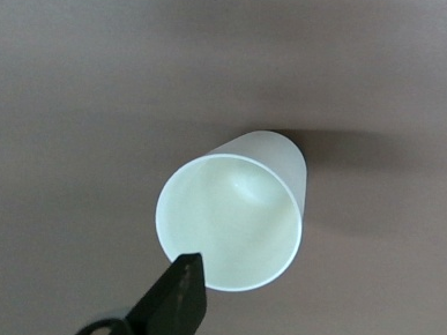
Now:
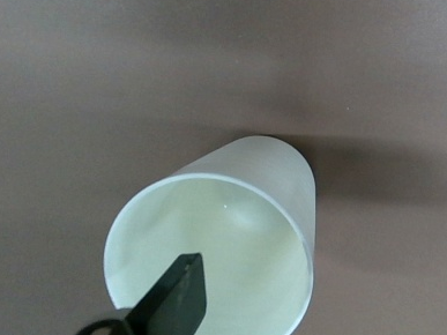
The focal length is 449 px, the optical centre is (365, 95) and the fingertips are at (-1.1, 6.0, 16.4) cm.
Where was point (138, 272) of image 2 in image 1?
[177, 229]
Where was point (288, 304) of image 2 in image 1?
[281, 254]
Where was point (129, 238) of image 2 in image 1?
[172, 204]
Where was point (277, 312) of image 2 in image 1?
[273, 259]
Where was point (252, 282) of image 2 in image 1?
[256, 240]
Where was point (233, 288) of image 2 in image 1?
[243, 244]
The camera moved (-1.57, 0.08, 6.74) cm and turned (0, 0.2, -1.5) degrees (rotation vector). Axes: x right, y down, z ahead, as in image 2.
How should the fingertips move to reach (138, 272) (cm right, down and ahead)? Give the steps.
Same point in image 1: (177, 229)
Lens distortion: small
Without the rotation = (177, 229) rotated by (0, -0.2, 1.5) degrees = (172, 224)
Shift in y = 224 − 272 = -48 px
Pixels from centre = 224 − 95 = 129 px
Depth = (focal length × move down − pixels from centre × move ahead) ÷ shift = (449 × 0.08 − 129 × 6.74) ÷ (-48) = (35.92 − 869.46) ÷ (-48) = -833.54 ÷ (-48) = 17.4 cm
Right of the camera = (x − centre x) × depth ÷ focal length = (138 − 365) × 17.4 ÷ 449 = -8.8 cm
Down from the camera = (y − centre y) × depth ÷ focal length = (272 − 95) × 17.4 ÷ 449 = 6.9 cm
From the fingertips = (right, down, depth) − fingertips = (-8.8, 6.9, 17.4) − (-1.1, 6.0, 16.4) = (-7.7, 0.9, 1.0) cm
Between the fingers? no
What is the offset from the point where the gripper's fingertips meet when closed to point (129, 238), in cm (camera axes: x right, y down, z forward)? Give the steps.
Same point in image 1: (172, 204)
Lens distortion: small
Without the rotation = (172, 204) rotated by (0, -0.2, 1.5) degrees = (167, 199)
Shift in y = 199 − 238 = -39 px
Pixels from centre = 199 − 95 = 104 px
Depth = (focal length × move down − pixels from centre × move ahead) ÷ shift = (449 × 0.08 − 104 × 6.74) ÷ (-39) = (35.92 − 700.96) ÷ (-39) = -665.04 ÷ (-39) = 17.1 cm
Right of the camera = (x − centre x) × depth ÷ focal length = (129 − 365) × 17.1 ÷ 449 = -9.0 cm
Down from the camera = (y − centre y) × depth ÷ focal length = (238 − 95) × 17.1 ÷ 449 = 5.4 cm
From the fingertips = (right, down, depth) − fingertips = (-9.0, 5.4, 17.1) − (-1.1, 6.0, 16.4) = (-7.9, -0.6, 0.7) cm
Between the fingers? no
